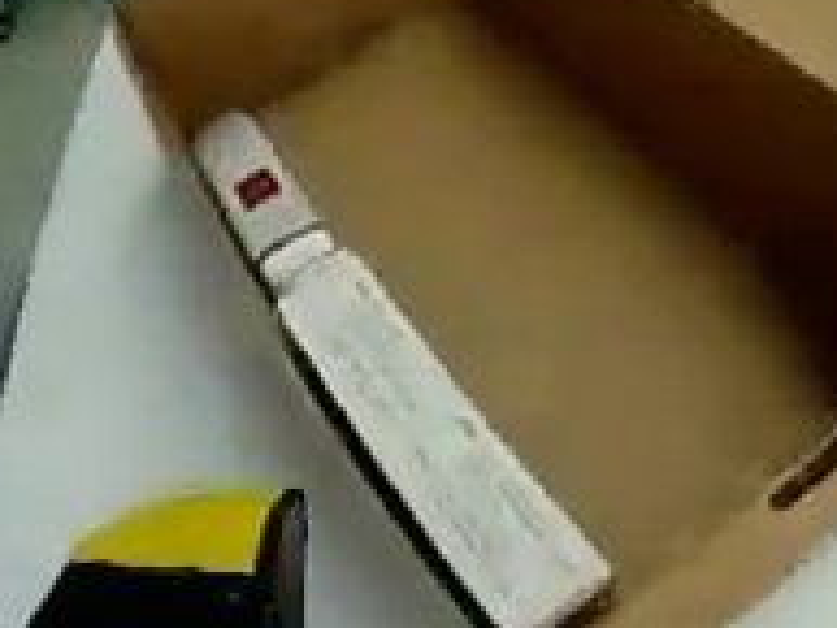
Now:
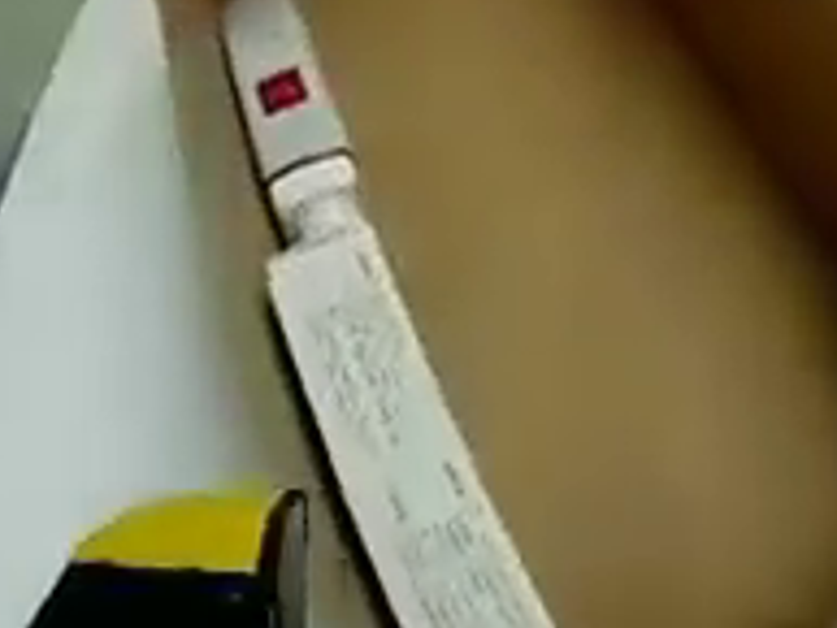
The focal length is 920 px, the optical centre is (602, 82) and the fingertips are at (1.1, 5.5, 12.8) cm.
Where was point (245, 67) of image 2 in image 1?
[222, 176]
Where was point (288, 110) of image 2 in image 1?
[265, 202]
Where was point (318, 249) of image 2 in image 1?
[316, 288]
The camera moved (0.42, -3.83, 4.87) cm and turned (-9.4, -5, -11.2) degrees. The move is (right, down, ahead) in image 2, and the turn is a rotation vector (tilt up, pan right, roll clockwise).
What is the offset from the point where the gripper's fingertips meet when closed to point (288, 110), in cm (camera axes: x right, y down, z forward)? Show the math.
In image 1: (265, 202)
Lens distortion: large, but it has little effect on this depth
Corrected for the turn = (265, 202) rotated by (9.4, 5, 11.2) degrees = (352, -8)
Parallax in y = -8 - 110 = -118 px
Pixels from centre = -8 - 82 = -90 px
Depth = (focal length * move down - pixels from centre * move ahead) / parallax = (920 * (-3.83) - (-90) * 4.87) / (-118) = (-3523.6 - (-438.3)) / (-118) = -3085.3 / (-118) = 26.1 cm
Right of the camera ~ -9.3 cm
Down from the camera ~ 0.8 cm
Offset = (right, down, depth) - fingertips = (-9.3, 0.8, 26.1) - (1.1, 5.5, 12.8) = (-10.4, -4.7, 13.3) cm
Between the fingers? no
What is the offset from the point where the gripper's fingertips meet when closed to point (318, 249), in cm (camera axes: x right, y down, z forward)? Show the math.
In image 1: (316, 288)
Lens distortion: large, but it has little effect on this depth
Corrected for the turn = (316, 288) rotated by (9.4, 5, 11.2) degrees = (387, 83)
Parallax in y = 83 - 249 = -166 px
Pixels from centre = 83 - 82 = 1 px
Depth = (focal length * move down - pixels from centre * move ahead) / parallax = (920 * (-3.83) - 1 * 4.87) / (-166) = (-3523.6 - 4.87) / (-166) = -3528.47 / (-166) = 21.3 cm
Right of the camera ~ -6.8 cm
Down from the camera ~ 4.0 cm
Offset = (right, down, depth) - fingertips = (-6.8, 4.0, 21.3) - (1.1, 5.5, 12.8) = (-7.9, -1.5, 8.5) cm
Between the fingers? no
